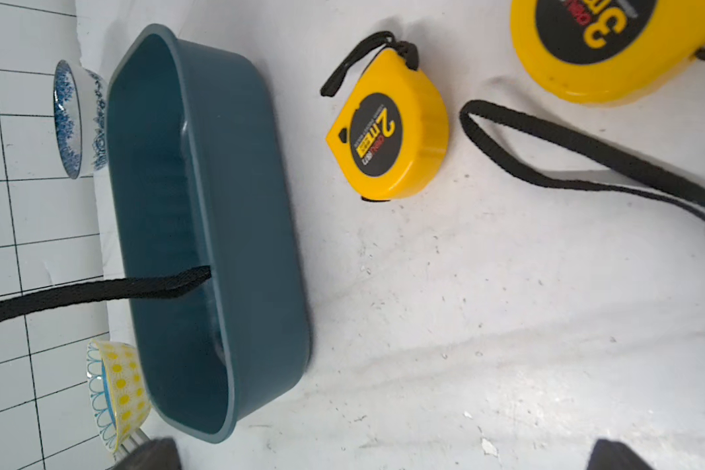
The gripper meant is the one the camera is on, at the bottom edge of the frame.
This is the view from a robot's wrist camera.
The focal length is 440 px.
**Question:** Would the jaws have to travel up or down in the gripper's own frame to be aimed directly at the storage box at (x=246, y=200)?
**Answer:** Down.

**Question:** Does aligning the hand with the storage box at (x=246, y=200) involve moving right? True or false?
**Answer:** False.

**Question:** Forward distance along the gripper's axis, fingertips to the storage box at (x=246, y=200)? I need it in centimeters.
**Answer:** Around 17.4 cm.

